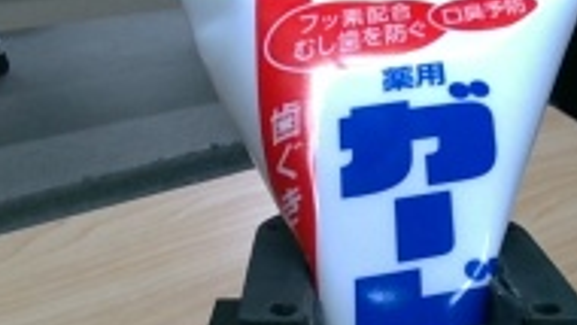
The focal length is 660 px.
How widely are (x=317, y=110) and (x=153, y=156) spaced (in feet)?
4.809

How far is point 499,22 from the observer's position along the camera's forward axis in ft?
0.271

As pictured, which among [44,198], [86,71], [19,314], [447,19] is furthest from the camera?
[86,71]

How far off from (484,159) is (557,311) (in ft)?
0.068

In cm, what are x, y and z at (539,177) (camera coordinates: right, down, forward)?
(19.0, 1.1, 49.3)

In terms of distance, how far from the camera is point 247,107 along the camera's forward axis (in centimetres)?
8.8

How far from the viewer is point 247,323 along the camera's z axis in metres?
0.075

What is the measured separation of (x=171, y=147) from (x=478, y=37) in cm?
149.8

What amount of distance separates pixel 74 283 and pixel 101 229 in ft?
0.160

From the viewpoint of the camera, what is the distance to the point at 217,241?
41.1 cm

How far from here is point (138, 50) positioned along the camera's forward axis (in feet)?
6.357

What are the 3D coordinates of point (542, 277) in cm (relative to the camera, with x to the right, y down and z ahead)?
(3.3, 1.5, 8.3)

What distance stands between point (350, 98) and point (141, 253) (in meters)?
0.336

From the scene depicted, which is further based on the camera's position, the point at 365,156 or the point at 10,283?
the point at 10,283

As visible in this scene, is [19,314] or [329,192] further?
[19,314]

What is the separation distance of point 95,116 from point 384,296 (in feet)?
5.326

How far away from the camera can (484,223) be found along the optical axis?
8.4cm

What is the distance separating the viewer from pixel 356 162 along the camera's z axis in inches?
3.24

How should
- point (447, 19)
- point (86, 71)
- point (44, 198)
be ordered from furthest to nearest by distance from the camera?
point (86, 71), point (44, 198), point (447, 19)

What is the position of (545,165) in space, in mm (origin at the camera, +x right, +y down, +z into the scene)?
(201, 2, 510)

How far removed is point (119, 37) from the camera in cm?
198.8

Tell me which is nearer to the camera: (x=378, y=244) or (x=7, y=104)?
(x=378, y=244)

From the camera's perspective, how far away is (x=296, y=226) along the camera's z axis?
8.6 centimetres
